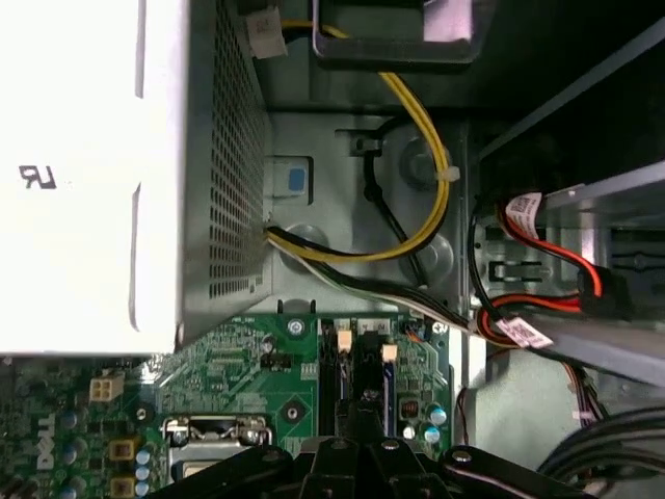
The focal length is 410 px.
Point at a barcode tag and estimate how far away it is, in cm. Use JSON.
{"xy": [523, 207], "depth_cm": 15.8}
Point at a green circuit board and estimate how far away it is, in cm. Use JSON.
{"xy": [70, 446], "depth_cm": 20.2}
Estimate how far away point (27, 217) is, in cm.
6.7
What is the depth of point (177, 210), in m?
0.068
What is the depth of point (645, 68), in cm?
11.0
